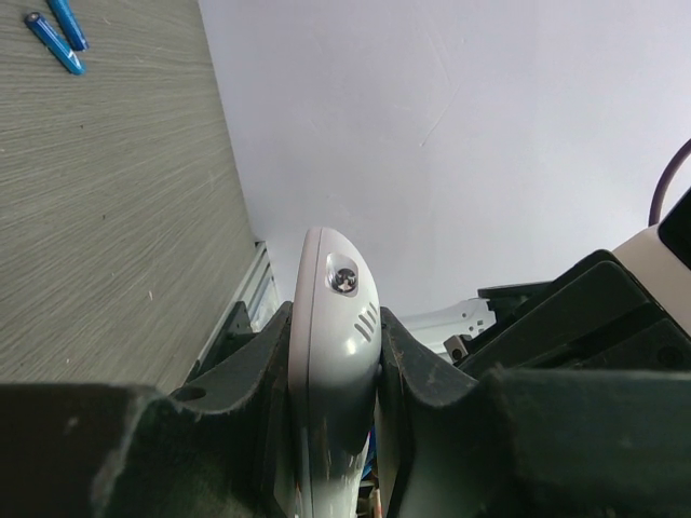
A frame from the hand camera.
1. Measure the straight-line distance from pixel x=174, y=386 to pixel x=363, y=185.
1) 45.9 centimetres
2) 73.2 centimetres
3) 116.6 centimetres
1
2. camera to pixel x=656, y=263 distance pls
1) 33.0 centimetres
2) 121.8 centimetres
3) 17.2 centimetres
4) 63.4 centimetres
3
3. What's the distance from my viewpoint to pixel x=116, y=151?
1) 20.5 centimetres
2) 7.5 centimetres
3) 33.9 centimetres
4) 12.4 centimetres
3
4. Distance from camera to pixel x=577, y=324: does it exceed 7 centimetres?
1) No
2) Yes
2
5. What depth would a depth sensor at the camera report for pixel x=174, y=386?
1) 68.3 centimetres
2) 21.8 centimetres
3) 38.6 centimetres
4) 120.9 centimetres
3
6. how far is pixel x=478, y=300 from pixel x=577, y=324 in real life
1) 37.7 centimetres
2) 56.0 centimetres
1
